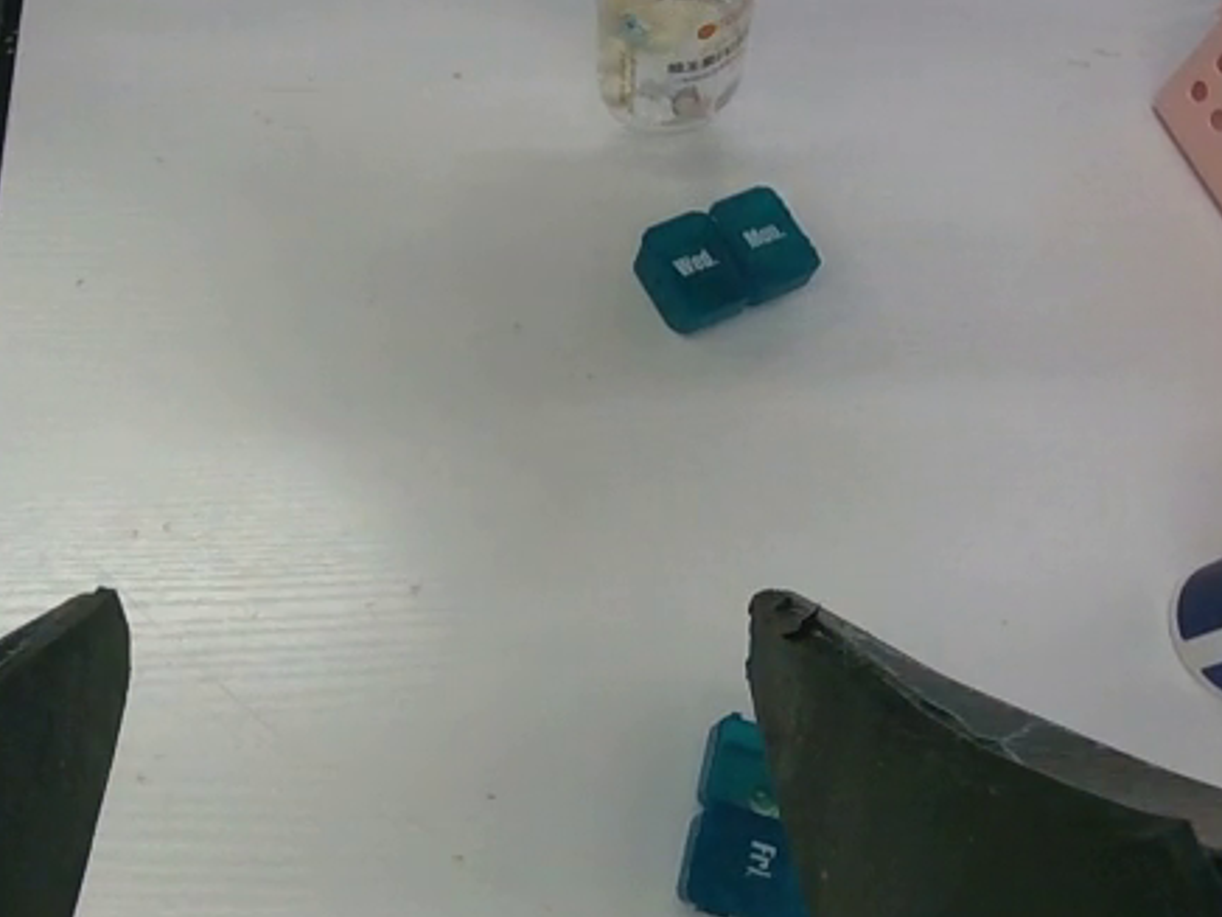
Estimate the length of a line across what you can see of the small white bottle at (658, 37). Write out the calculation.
True span ≈ 4.7 cm
Edges: (600, 31), (744, 48)
Apparent span = √((744 - 600)² + (48 - 31)²) = 145 px
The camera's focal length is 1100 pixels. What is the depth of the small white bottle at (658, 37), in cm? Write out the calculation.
Depth = focal length × true span / apparent span = 1100 × 4.7 / 145 = 35.7 cm
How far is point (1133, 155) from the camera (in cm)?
44.7
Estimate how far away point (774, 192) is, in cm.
40.1
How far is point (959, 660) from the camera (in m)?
0.363
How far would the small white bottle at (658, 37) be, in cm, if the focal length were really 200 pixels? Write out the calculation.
Depth = focal length × true span / apparent span = 200 × 4.7 / 145 = 6.5 cm
